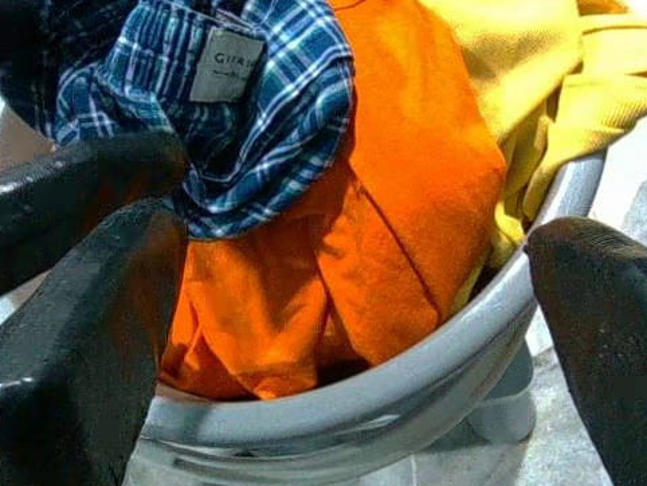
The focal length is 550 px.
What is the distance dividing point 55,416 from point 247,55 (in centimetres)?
16.7

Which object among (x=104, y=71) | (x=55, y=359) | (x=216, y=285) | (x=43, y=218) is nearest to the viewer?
(x=55, y=359)

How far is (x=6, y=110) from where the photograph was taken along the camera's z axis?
0.321 meters

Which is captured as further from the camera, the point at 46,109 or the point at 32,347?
the point at 46,109

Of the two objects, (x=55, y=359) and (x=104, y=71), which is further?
(x=104, y=71)

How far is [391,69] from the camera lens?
21.5 cm

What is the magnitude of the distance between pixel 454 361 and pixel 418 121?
93 mm

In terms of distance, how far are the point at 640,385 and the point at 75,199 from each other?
0.121 m

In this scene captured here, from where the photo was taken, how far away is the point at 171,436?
221 millimetres

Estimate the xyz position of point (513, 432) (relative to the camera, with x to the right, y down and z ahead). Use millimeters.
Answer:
(235, 235, 681)

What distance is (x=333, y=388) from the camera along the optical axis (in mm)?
206

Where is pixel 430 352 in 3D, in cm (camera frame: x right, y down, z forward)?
(3.9, 4.0, 20.0)

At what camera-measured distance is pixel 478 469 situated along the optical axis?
706 mm

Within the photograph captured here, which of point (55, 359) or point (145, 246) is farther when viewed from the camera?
point (145, 246)

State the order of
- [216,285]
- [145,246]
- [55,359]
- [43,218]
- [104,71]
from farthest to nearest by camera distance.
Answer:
[216,285] > [104,71] > [43,218] > [145,246] > [55,359]

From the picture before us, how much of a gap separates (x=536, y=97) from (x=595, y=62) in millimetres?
29

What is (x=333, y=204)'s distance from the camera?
0.732ft

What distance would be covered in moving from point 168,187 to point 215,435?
0.103 m

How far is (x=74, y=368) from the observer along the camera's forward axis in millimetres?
60

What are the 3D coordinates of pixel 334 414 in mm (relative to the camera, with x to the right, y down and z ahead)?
(4, 63, 203)

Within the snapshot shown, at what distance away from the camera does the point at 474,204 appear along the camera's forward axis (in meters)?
0.216

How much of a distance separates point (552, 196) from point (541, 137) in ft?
0.103

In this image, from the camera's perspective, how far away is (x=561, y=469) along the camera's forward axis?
26.69 inches
